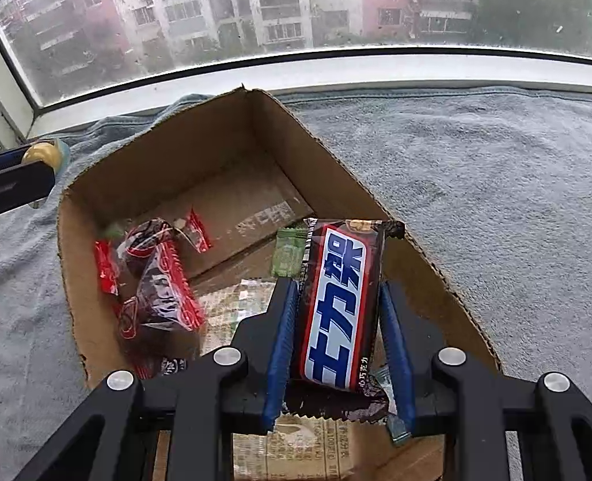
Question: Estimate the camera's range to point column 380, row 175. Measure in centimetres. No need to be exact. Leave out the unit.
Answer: 26

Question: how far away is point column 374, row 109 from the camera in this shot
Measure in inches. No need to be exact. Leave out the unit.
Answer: 12

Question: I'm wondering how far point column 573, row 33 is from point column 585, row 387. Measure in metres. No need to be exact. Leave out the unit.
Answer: 0.36

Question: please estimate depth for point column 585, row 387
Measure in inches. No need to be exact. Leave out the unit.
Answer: 6

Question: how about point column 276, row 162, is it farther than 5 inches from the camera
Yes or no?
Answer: yes

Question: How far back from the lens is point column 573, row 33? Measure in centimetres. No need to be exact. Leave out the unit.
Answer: 25

